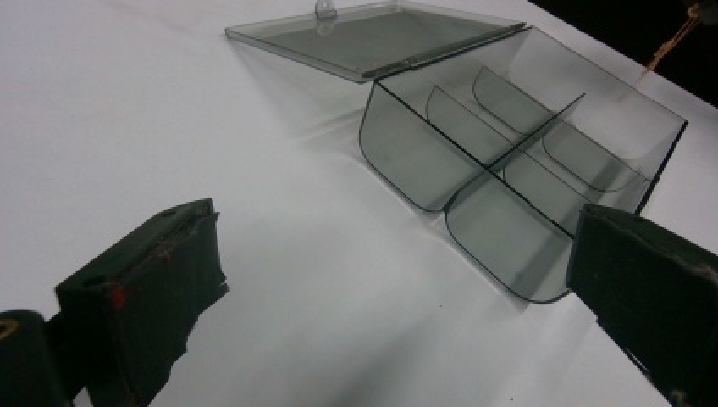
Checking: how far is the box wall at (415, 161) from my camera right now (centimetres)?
17.3 centimetres

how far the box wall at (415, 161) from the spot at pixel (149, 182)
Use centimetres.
11.8 centimetres

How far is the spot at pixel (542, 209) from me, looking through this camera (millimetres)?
209 millimetres

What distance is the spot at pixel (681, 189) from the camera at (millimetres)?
268 millimetres

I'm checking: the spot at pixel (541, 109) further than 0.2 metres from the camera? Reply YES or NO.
YES

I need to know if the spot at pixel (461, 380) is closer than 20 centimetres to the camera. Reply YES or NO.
YES

